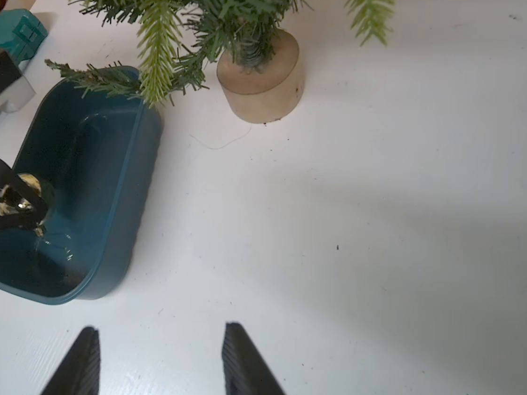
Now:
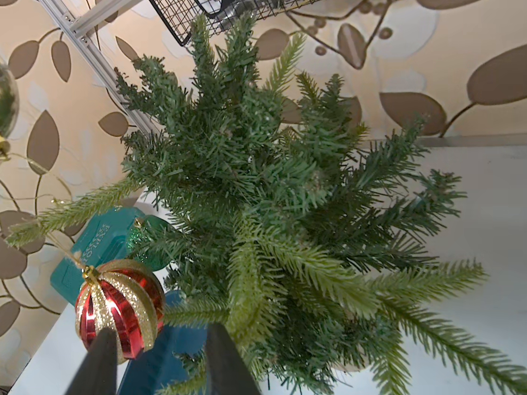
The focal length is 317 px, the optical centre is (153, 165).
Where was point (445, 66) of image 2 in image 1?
out of view
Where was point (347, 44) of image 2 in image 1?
out of view
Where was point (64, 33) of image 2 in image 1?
out of view
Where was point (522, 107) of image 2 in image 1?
out of view
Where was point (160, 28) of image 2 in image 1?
out of view
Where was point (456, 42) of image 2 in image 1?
out of view
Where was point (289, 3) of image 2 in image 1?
out of view
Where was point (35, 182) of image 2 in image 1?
out of view
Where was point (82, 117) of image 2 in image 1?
out of view
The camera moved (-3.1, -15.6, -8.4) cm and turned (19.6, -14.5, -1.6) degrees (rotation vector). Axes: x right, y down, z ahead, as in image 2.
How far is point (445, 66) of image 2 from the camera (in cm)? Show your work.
In image 1: out of view, so can't triangulate
Estimated depth: about 43.4 cm
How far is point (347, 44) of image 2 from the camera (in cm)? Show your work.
In image 1: out of view, so can't triangulate
Estimated depth: about 47.6 cm
